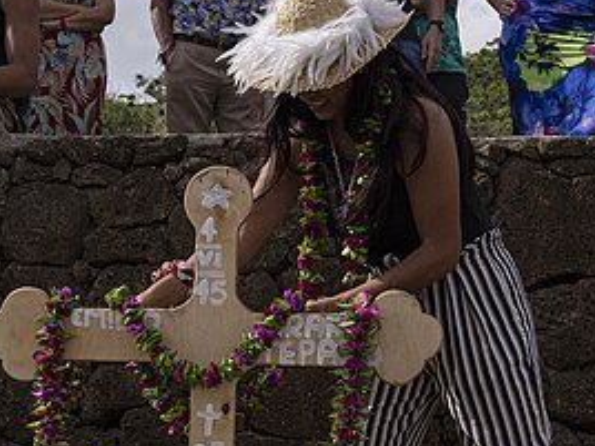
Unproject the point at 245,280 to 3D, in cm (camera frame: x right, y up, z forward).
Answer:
(-19, -21, 617)

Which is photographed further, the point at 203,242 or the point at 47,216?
the point at 47,216

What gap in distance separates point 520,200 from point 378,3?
6.72 feet

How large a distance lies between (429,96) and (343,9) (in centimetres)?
33

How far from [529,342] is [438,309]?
26 centimetres

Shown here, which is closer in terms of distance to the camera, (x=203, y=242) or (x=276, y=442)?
(x=203, y=242)

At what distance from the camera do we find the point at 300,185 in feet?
14.7

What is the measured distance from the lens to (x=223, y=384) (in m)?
4.07

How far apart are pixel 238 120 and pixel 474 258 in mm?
3062

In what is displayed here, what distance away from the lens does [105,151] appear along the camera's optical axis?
248 inches

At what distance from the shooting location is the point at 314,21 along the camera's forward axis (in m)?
4.12

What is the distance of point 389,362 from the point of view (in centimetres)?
396

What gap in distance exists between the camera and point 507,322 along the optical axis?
431 centimetres

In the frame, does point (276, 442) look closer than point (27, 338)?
No

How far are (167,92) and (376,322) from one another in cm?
349

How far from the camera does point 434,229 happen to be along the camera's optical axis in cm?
414

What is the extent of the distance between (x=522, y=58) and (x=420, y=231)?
2624 mm

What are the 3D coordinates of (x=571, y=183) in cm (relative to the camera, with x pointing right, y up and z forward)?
(98, 14, 607)

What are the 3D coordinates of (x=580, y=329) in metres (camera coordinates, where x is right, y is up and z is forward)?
(1.00, -0.38, 6.00)

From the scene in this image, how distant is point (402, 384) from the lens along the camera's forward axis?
4253mm

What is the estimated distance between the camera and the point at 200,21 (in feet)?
23.7
